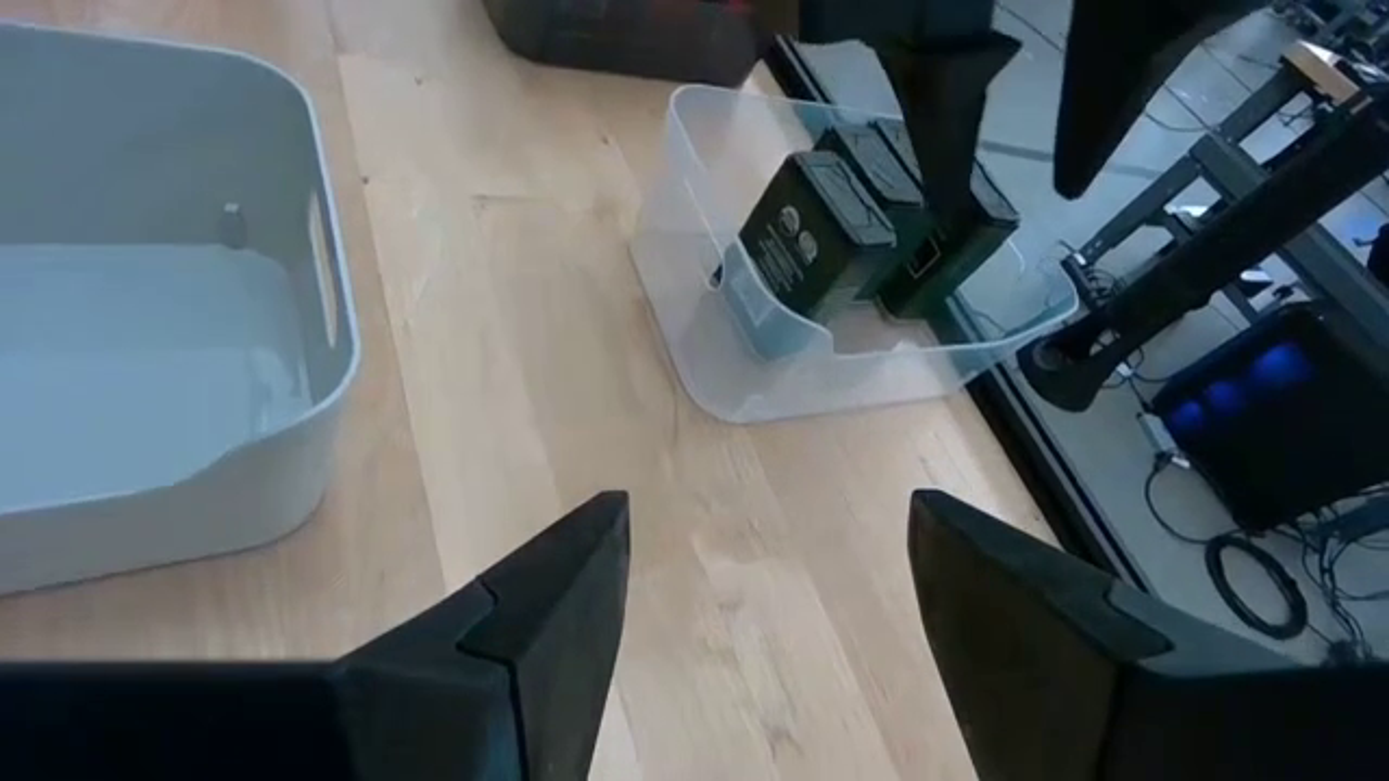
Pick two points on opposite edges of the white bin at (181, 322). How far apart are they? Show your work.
Physical size ≈ 15.2 cm
Opposite edges: (179, 46), (179, 558)
Size in the image = 558 - 46 = 512 px
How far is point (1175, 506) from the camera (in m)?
1.905
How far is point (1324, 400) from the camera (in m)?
1.829
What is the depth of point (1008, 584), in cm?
7.4
